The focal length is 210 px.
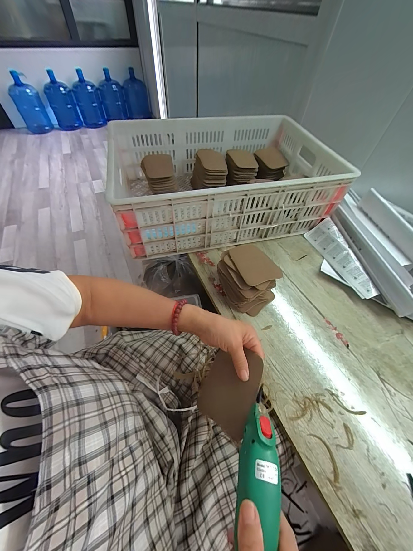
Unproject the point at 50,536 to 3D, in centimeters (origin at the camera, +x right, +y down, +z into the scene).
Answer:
(-9.4, 15.7, 12.4)

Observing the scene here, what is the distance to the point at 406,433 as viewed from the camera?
36.1cm

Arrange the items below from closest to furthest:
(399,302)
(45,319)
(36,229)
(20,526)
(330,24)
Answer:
(20,526), (45,319), (399,302), (330,24), (36,229)

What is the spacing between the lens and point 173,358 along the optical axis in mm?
438

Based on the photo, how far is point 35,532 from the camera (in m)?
0.117

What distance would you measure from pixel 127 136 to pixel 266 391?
2.758 feet

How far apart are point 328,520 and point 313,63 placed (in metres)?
1.538

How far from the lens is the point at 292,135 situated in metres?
0.718

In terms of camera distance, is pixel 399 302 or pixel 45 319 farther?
pixel 399 302

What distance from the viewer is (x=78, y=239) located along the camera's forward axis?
1.431 metres

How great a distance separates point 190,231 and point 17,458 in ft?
1.507

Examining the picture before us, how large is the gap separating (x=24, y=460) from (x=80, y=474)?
4.1cm

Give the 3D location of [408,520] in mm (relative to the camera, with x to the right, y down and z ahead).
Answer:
(290, 352, 297)

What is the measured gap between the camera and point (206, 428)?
0.366 m

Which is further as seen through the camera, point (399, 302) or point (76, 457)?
point (399, 302)

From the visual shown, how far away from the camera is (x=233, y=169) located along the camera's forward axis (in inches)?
27.93

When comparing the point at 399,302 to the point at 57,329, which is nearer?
the point at 57,329

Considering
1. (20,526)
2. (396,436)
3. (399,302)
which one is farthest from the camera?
(399,302)

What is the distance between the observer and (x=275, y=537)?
202 millimetres

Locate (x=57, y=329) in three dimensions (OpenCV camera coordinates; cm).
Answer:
(-18.7, 6.8, 25.9)

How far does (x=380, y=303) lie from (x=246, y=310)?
333 millimetres

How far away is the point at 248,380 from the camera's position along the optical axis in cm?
30.7

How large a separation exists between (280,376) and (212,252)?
35.0 cm
